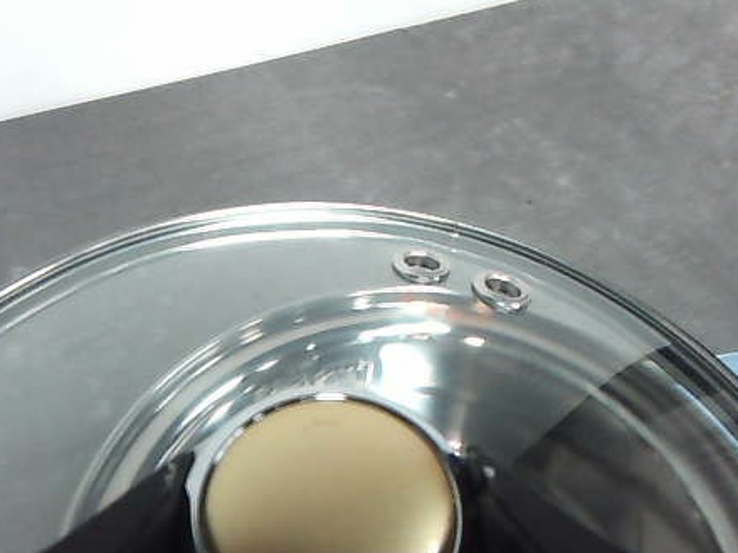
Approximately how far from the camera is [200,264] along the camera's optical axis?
0.189 metres

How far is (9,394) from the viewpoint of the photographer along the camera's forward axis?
0.164 metres

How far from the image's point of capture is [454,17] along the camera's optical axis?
83.7 centimetres

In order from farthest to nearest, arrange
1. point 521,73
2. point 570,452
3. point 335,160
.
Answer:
point 521,73 → point 335,160 → point 570,452

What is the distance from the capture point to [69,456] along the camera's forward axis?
15.9cm

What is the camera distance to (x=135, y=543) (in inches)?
3.66

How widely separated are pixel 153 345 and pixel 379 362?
53mm

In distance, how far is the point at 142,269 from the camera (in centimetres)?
18.6

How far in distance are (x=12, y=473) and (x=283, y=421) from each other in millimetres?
77

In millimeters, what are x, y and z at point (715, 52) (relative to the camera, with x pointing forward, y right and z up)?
(788, 339, 219)

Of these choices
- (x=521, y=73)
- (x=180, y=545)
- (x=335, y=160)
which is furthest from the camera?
(x=521, y=73)

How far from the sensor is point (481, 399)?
6.76 inches

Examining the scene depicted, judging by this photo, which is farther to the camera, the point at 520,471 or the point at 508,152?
the point at 508,152

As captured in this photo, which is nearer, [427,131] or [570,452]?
[570,452]

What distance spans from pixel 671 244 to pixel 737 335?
91mm

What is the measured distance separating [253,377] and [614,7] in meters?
0.809

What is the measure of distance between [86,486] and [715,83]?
735 millimetres

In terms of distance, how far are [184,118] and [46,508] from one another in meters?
0.573

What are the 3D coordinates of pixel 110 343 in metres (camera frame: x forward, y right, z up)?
(0.174, -0.060, -0.016)

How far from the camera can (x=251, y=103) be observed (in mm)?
702

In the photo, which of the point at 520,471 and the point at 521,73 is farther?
the point at 521,73

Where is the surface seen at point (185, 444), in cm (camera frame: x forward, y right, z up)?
(15.9, -3.9, -3.6)

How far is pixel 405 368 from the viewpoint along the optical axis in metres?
0.175
